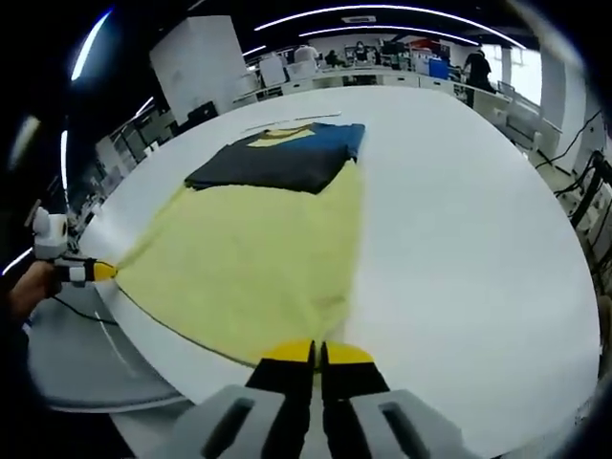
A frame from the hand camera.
Tell me whether the spot at (261, 254) is closer to the camera than the spot at (428, 324).

no

Tell me whether the yellow cloth garment at (253, 268) is closer to the camera than the spot at (273, 332).

no

Tell me whether the spot at (382, 100) is closer to the camera than the white table at (459, 249).

no

Tell me whether the spot at (385, 191) is closer to the camera than the spot at (438, 208).

no

Is the camera more than 20cm away from the spot at (358, 333)?

no

